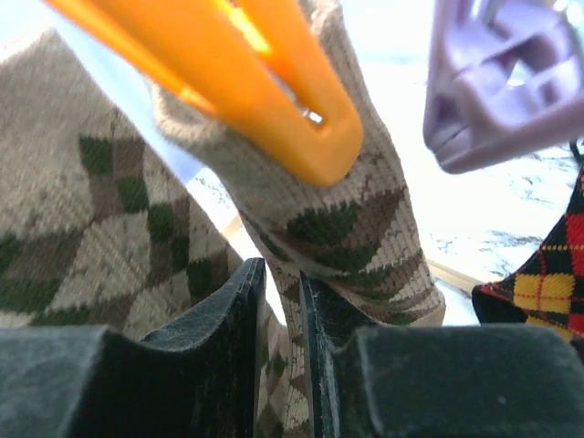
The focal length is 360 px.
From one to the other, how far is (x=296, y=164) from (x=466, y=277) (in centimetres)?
31.2

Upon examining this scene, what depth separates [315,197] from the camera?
0.097 meters

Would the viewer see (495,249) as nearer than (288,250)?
No

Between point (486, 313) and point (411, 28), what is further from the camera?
point (411, 28)

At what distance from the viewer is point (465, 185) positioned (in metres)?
0.438

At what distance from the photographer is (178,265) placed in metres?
0.120

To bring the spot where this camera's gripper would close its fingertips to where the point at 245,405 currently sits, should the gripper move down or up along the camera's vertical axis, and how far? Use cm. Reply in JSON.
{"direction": "down", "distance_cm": 3.7}

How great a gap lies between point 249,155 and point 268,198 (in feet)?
0.052

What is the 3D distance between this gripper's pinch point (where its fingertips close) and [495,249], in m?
0.320

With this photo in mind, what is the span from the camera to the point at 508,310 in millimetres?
266

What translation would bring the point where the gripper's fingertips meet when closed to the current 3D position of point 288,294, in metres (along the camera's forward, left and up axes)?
(0.002, -0.003, -0.011)

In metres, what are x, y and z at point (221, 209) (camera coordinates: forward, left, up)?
(0.547, 0.112, 0.019)

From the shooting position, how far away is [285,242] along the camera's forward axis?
11.3 centimetres

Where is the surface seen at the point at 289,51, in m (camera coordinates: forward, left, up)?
(0.074, 0.001, 0.035)

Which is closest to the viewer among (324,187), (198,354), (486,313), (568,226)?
(198,354)

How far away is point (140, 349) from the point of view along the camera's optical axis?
0.132 ft

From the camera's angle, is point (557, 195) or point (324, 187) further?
point (557, 195)

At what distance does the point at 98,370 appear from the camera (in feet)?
0.122

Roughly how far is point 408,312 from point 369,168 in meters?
0.072

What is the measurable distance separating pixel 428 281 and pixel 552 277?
101mm

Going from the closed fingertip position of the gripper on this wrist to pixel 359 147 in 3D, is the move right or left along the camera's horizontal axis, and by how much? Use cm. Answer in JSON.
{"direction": "right", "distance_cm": 2.3}

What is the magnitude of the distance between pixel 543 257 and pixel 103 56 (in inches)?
22.15

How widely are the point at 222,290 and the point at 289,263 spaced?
3.2 centimetres

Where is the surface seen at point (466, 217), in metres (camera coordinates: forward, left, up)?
(0.413, -0.199, 0.005)

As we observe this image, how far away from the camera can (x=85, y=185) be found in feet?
0.317

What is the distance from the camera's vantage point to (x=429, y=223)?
0.424 meters

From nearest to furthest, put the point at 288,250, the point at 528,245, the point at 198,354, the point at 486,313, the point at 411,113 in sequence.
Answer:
the point at 198,354 → the point at 288,250 → the point at 486,313 → the point at 528,245 → the point at 411,113
